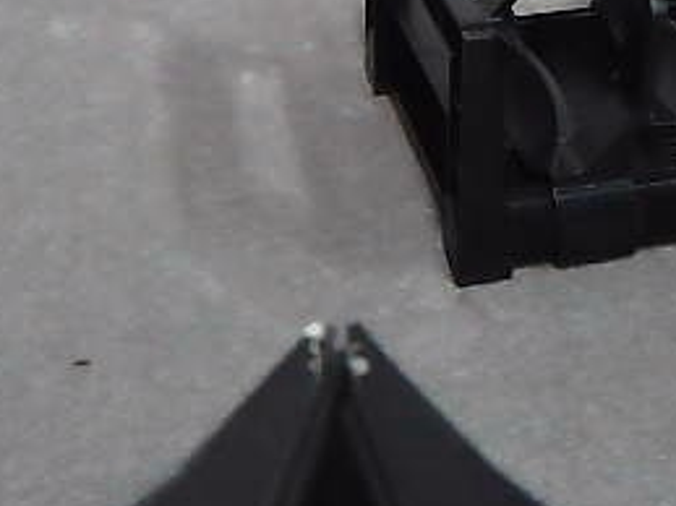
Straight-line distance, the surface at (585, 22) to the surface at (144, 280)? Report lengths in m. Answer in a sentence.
My estimate is 0.179m.

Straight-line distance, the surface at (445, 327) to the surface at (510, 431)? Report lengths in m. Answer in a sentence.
My estimate is 0.039m.

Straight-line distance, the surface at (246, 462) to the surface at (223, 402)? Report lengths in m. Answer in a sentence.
My estimate is 0.200m.

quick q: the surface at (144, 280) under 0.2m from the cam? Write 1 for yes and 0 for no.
0

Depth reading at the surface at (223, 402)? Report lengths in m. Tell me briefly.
Roughly 0.297m from the viewpoint.

